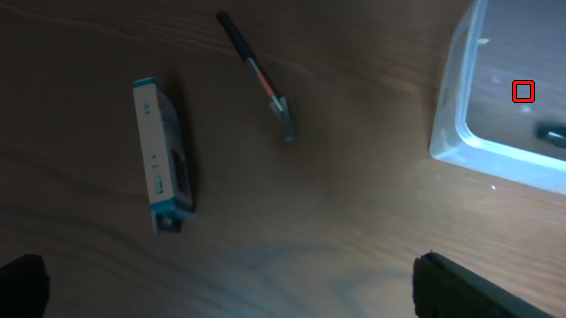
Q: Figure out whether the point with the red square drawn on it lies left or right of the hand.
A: right
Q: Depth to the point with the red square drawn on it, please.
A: ~0.382 m
